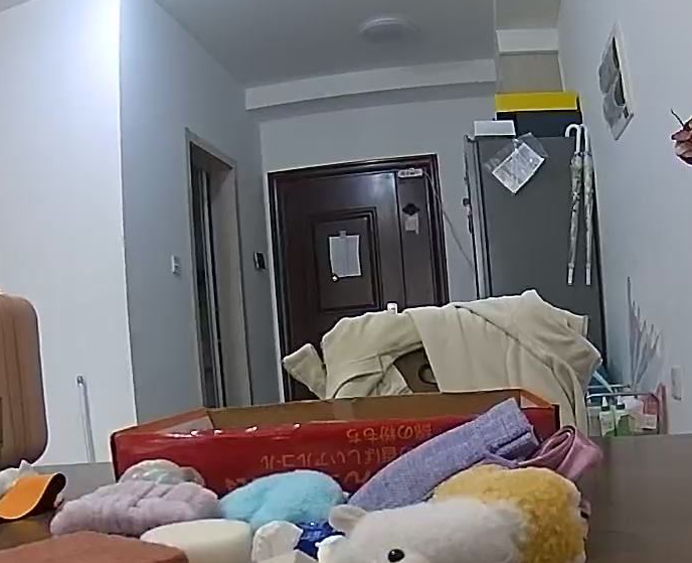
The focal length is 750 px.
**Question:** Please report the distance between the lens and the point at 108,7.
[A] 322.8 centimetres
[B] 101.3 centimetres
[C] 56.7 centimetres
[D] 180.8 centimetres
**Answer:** [A]

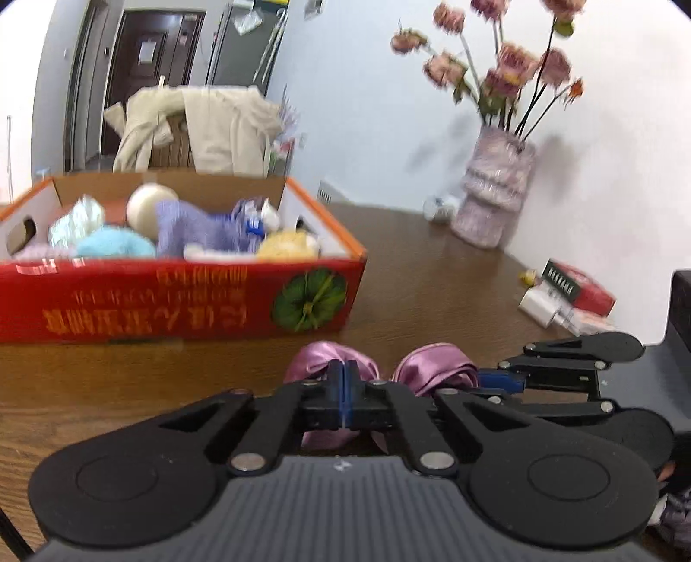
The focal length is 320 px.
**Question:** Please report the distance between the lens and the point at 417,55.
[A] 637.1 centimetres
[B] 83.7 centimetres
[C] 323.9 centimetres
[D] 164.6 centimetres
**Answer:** [B]

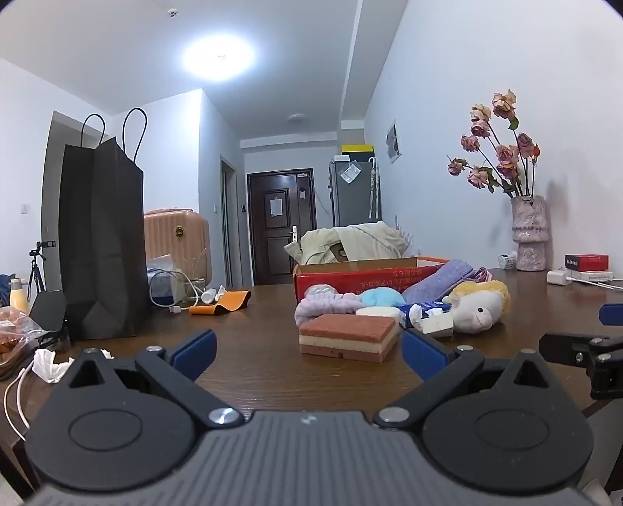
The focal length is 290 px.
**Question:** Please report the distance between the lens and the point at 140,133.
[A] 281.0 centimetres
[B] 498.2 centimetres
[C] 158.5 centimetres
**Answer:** [A]

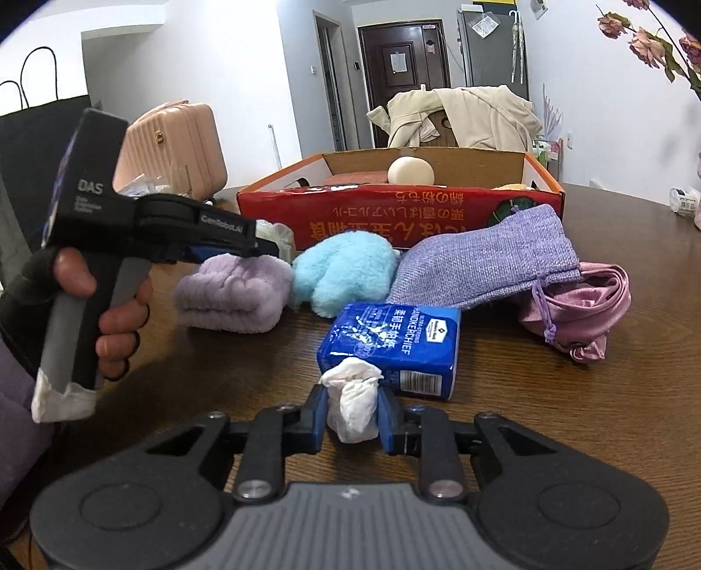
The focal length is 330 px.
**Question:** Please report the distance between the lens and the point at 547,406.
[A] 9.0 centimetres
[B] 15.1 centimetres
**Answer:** [B]

